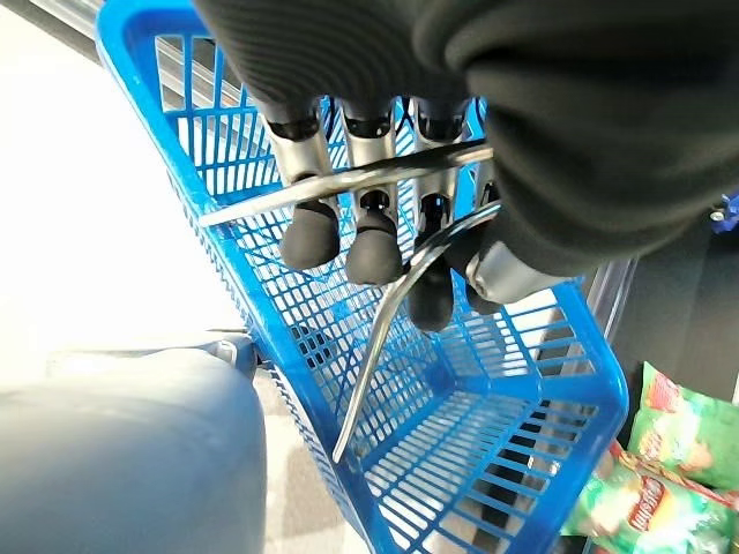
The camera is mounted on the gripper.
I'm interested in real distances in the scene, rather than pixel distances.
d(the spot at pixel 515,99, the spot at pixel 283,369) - 6 inches
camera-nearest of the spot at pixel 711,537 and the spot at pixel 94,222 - The spot at pixel 711,537
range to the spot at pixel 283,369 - 7 inches
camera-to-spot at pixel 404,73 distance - 3 inches
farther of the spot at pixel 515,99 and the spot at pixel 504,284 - The spot at pixel 504,284
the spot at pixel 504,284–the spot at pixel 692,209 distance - 2 inches
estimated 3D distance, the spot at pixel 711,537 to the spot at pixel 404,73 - 27 inches
